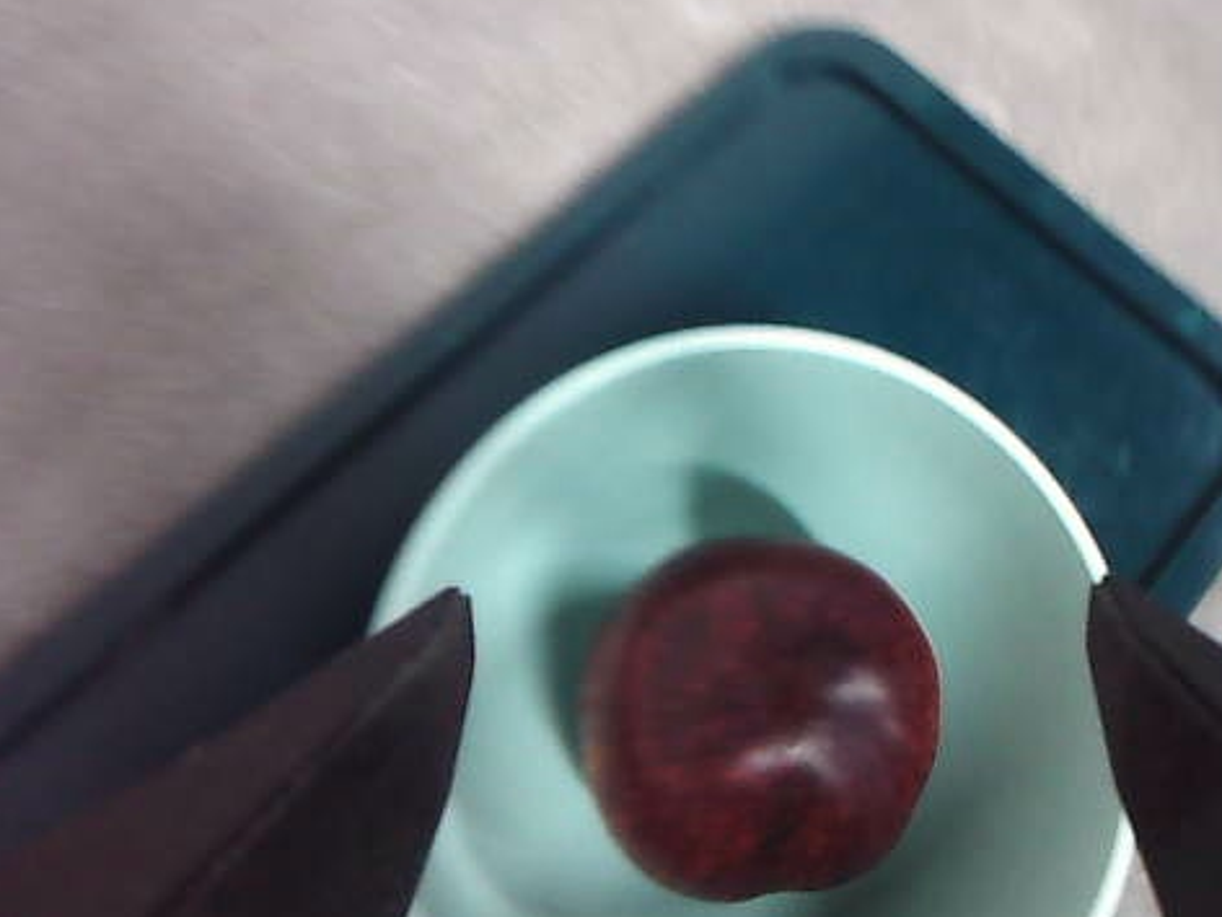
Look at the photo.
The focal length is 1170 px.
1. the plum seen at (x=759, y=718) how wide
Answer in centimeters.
about 5.9 centimeters
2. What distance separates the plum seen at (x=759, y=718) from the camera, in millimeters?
about 185 millimeters
